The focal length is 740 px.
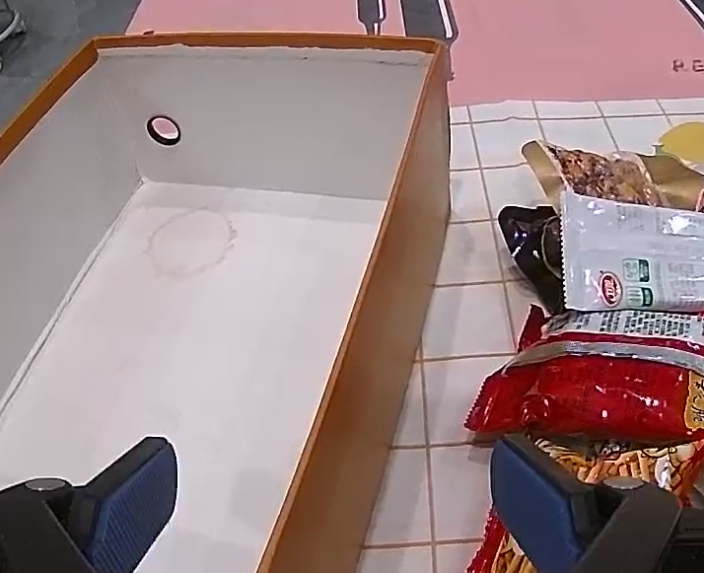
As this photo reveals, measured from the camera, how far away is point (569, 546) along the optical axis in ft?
0.336

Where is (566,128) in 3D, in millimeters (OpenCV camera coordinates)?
(141, -103, 461)

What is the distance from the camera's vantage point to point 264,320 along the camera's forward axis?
1.232 ft

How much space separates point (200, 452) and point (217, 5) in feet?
1.518

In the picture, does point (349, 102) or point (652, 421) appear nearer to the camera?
point (652, 421)

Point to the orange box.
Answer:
[381,325]

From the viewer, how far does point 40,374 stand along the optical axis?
1.193 ft

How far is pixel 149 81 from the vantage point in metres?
0.397

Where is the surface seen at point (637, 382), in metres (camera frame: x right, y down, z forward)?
(0.121, 0.040, 0.293)

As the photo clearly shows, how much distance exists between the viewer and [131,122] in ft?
1.385

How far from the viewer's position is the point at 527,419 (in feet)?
1.003

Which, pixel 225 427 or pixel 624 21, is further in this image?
pixel 624 21

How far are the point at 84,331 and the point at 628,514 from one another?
0.341 metres

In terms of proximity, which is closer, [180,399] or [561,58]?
[180,399]

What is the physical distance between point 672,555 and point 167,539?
10.04 inches

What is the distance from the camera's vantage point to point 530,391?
312 millimetres

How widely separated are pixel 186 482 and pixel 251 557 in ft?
0.157

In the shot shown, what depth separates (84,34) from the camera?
151.4 cm
